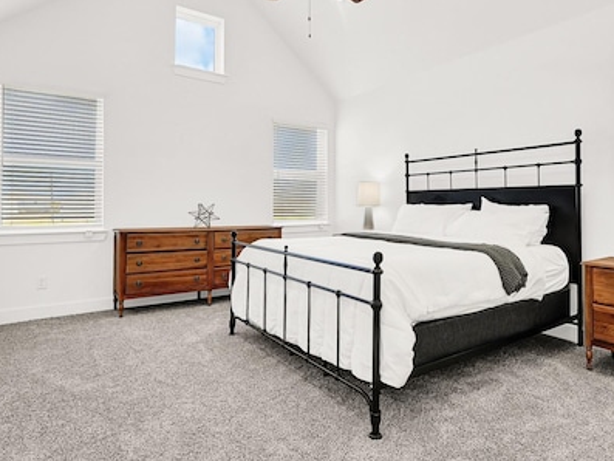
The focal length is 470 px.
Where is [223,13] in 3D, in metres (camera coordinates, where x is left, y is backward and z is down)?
(0.97, -5.60, -2.59)

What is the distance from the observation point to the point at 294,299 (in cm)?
315

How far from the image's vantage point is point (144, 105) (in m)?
5.19

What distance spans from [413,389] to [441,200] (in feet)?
7.86

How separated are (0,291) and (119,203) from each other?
1.26 meters

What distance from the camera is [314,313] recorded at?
2.91 meters

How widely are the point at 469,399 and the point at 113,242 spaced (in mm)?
3852

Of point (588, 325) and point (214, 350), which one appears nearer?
point (588, 325)

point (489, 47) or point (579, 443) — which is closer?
point (579, 443)

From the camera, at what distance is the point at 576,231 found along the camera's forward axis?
348cm

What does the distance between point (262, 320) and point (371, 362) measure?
135 centimetres

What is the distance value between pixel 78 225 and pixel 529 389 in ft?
14.3

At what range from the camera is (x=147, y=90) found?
520cm

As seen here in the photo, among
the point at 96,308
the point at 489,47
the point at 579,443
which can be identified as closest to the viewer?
the point at 579,443

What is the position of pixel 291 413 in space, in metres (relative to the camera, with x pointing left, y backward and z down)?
(0.07, -2.53, 0.94)

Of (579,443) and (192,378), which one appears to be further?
(192,378)

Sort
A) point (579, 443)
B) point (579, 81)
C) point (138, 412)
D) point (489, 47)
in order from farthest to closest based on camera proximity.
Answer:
1. point (489, 47)
2. point (579, 81)
3. point (138, 412)
4. point (579, 443)

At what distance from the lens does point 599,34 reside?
3.31m

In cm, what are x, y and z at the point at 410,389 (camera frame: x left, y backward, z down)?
(-62, -278, 93)

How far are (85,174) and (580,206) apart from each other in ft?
15.2

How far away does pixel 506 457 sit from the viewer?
6.60 feet

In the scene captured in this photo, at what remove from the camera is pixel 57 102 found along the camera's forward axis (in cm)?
485

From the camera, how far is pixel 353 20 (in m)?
4.95
